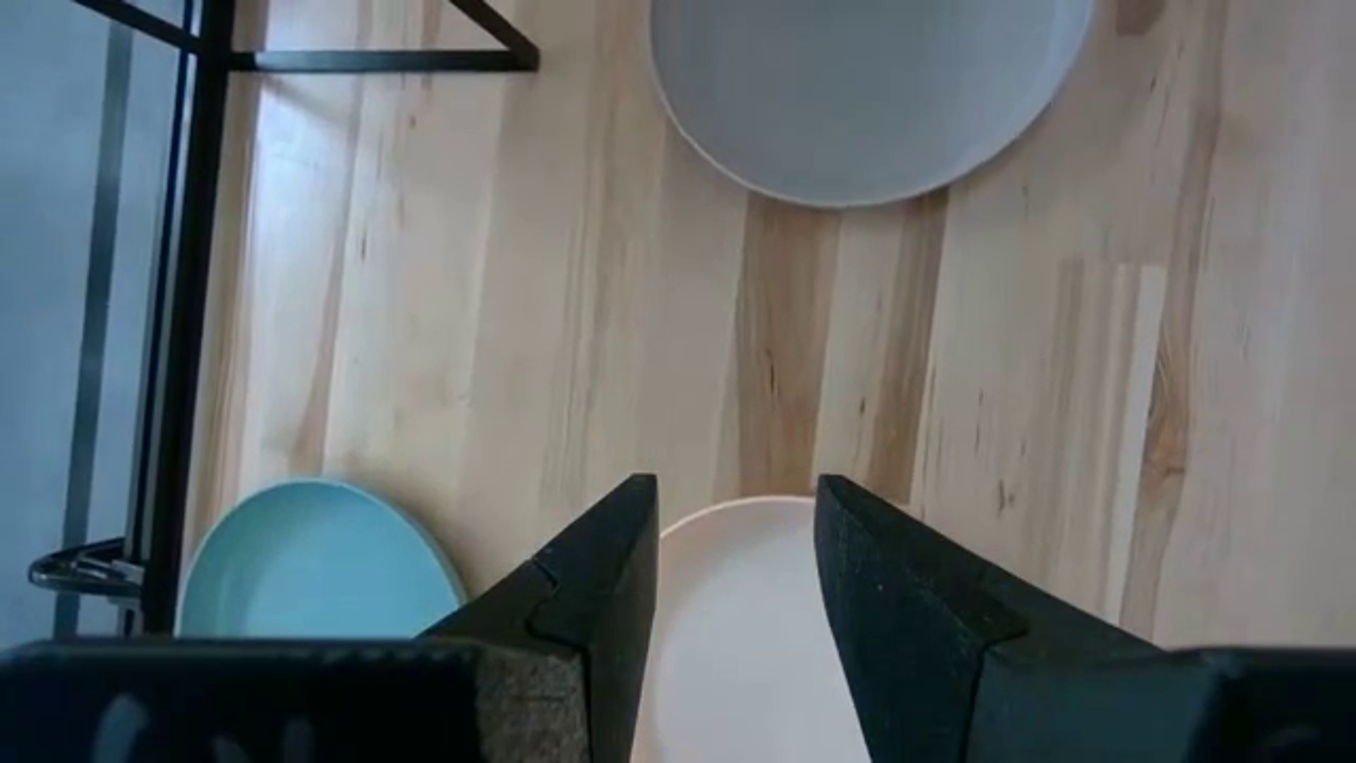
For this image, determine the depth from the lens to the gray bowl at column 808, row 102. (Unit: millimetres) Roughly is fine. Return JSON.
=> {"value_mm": 316}
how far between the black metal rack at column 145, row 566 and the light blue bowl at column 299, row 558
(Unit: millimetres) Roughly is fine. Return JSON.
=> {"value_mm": 98}
